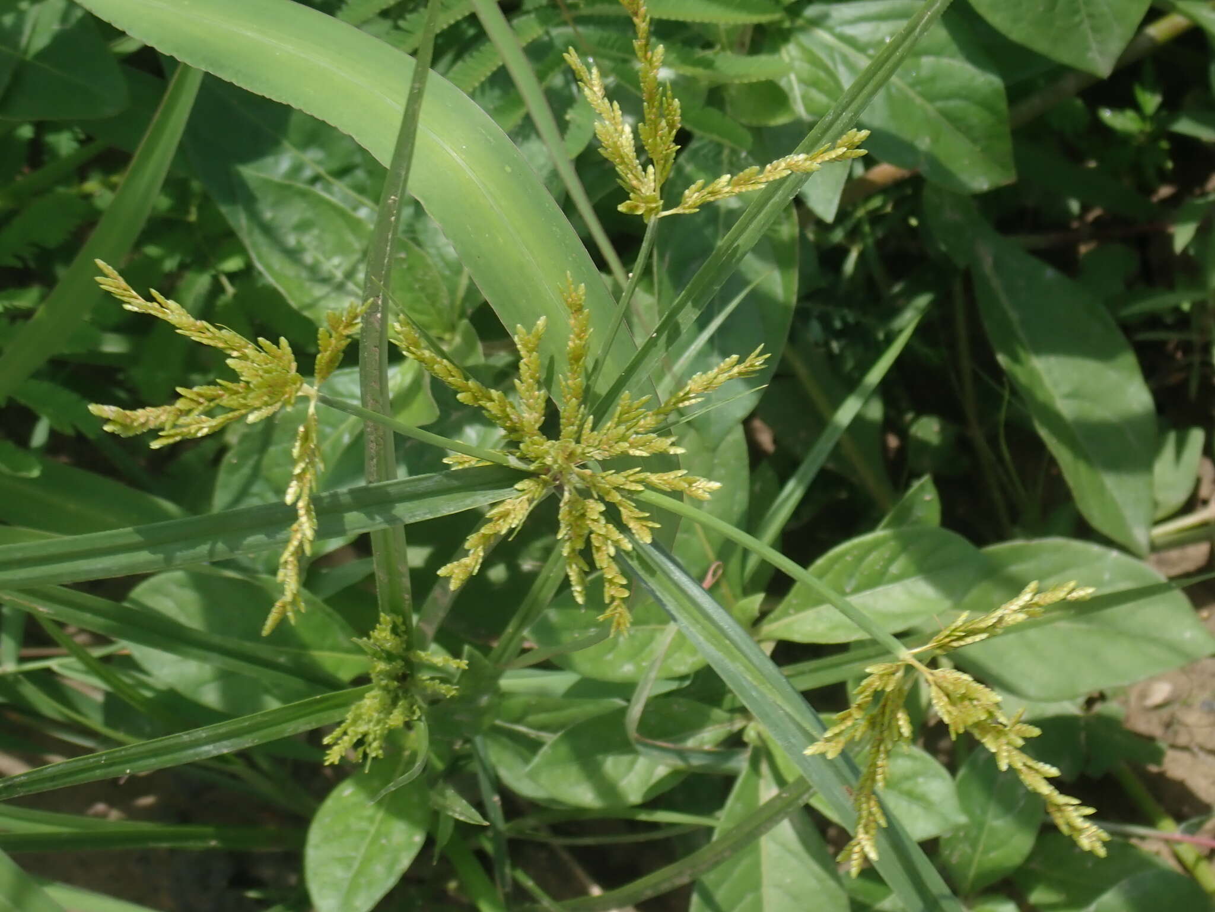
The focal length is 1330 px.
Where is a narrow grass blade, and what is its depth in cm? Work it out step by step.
Pixel: (830, 438)
Edges: (745, 574), (927, 294)
Size in the image = sqrt((927 - 745)^2 + (574 - 294)^2) = 334 px
Real size ≈ 6.7 cm
Depth = focal length * real size / size in the image = 1330 * 6.7 / 334 = 26.7 cm
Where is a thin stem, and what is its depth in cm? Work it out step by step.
Pixel: (779, 564)
Edges: (641, 491), (905, 647)
Size in the image = sqrt((905 - 641)^2 + (647 - 491)^2) = 307 px
Real size ≈ 4.2 cm
Depth = focal length * real size / size in the image = 1330 * 4.2 / 307 = 18.2 cm
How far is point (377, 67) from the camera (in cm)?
21.2
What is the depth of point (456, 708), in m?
0.233
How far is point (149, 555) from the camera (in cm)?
17.8
